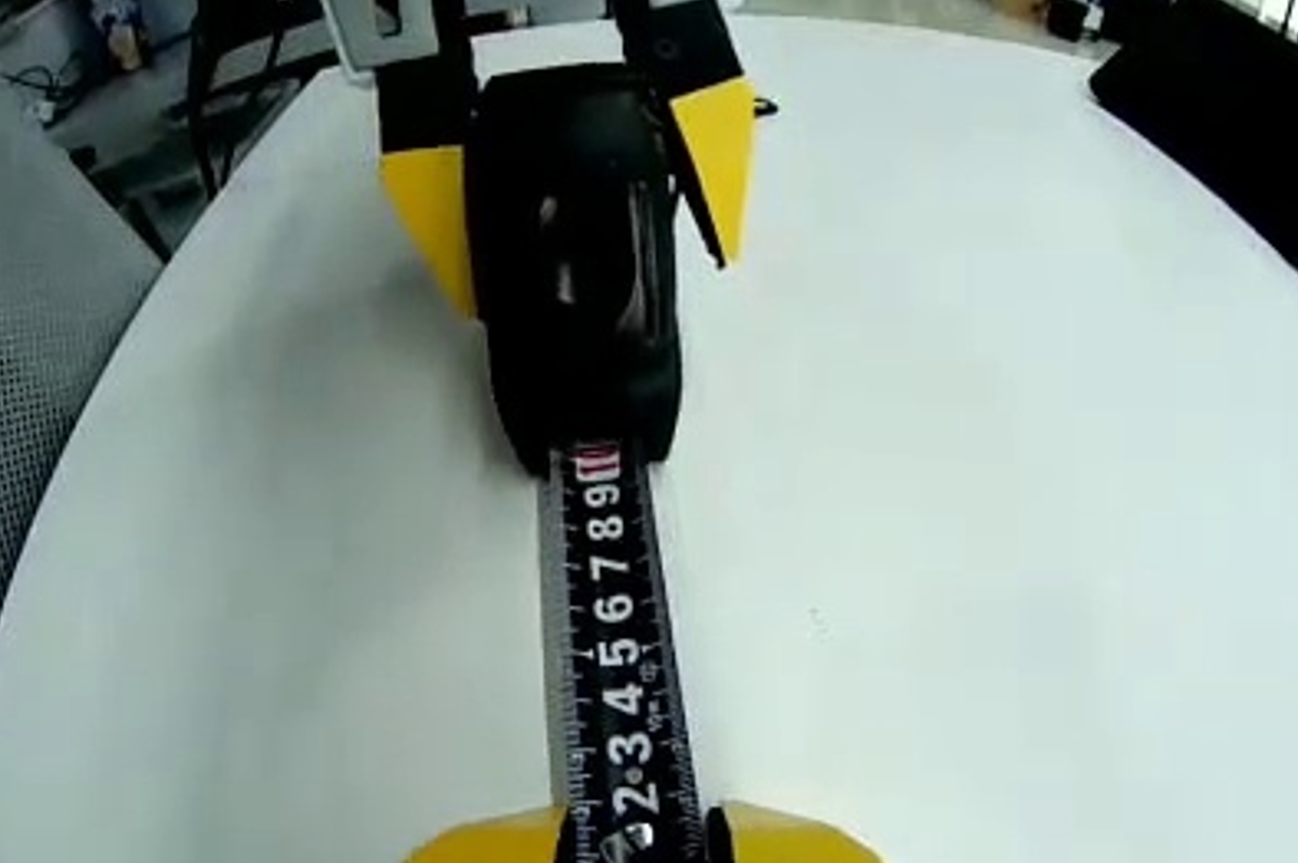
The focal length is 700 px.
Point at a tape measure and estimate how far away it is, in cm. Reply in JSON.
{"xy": [637, 818], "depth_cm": 11.6}
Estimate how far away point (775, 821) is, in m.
0.096
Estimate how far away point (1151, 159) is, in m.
0.308
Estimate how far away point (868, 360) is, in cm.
19.8
